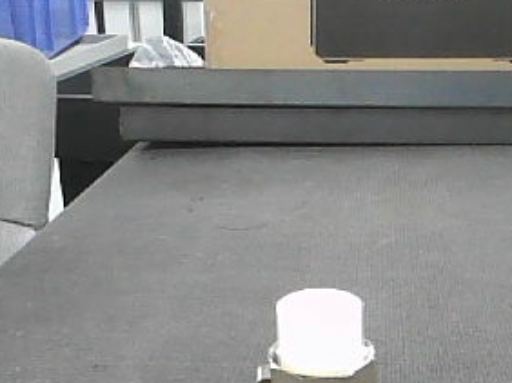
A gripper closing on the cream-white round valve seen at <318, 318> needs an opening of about 3.1 centimeters.
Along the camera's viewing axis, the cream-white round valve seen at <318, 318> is 32.6 centimeters out.
